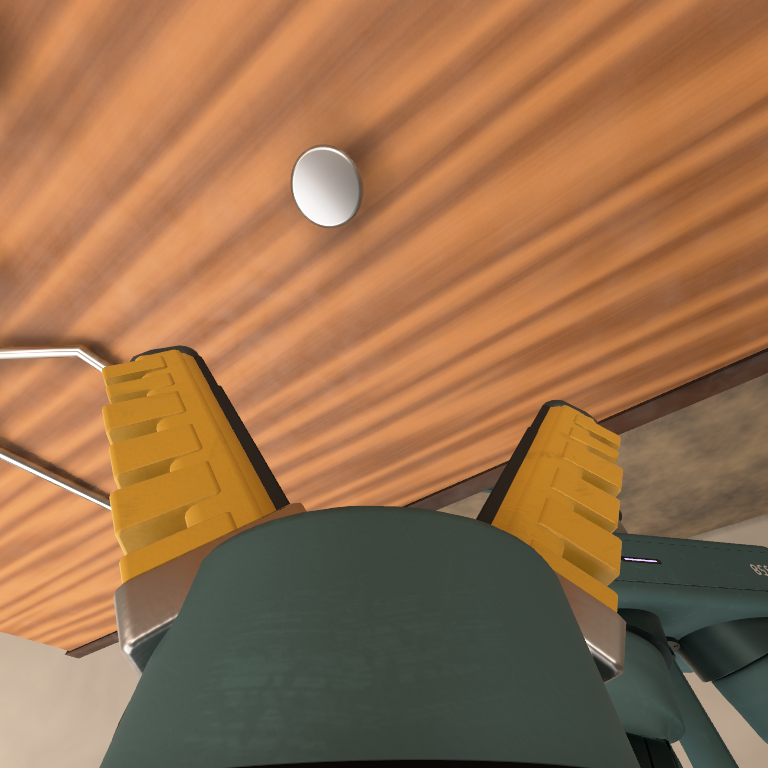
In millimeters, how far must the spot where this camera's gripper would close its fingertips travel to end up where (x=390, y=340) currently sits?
294

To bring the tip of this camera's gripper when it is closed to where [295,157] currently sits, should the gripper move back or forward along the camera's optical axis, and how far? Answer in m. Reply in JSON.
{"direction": "forward", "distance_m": 0.180}

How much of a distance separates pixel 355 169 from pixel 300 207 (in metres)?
0.055

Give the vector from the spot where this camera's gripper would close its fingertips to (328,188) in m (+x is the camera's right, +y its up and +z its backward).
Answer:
(-0.042, 0.169, -0.152)

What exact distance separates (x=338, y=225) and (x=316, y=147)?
56 millimetres

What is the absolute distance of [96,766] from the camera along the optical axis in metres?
1.721

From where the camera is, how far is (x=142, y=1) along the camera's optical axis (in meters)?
0.243

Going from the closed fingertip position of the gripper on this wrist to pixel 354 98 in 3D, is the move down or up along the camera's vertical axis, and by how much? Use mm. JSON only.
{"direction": "up", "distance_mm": 249}

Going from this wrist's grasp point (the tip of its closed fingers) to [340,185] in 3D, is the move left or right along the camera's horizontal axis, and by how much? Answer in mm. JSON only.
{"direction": "left", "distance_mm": 32}

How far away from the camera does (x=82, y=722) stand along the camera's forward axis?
5.751 ft

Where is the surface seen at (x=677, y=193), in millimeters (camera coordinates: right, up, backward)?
(286, 186, -321)

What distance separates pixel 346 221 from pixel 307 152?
5.6cm

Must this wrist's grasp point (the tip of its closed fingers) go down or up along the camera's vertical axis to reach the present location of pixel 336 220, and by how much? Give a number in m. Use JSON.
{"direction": "up", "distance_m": 0.150}

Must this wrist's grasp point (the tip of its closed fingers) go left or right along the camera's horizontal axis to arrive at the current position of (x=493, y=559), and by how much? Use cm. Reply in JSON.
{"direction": "right", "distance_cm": 1.7}

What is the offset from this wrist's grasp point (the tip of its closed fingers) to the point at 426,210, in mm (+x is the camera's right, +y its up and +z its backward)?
(45, 180, -207)

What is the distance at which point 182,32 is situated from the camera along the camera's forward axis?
0.828ft

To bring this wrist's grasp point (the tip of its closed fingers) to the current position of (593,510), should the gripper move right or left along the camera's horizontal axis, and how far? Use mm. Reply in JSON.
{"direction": "right", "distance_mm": 50}

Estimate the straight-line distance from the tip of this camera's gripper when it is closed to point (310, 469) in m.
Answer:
0.451

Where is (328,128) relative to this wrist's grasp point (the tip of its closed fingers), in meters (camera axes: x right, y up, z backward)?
(-0.045, 0.232, -0.169)

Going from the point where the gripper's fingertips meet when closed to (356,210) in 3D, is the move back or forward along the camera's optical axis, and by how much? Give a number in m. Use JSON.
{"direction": "forward", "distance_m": 0.162}
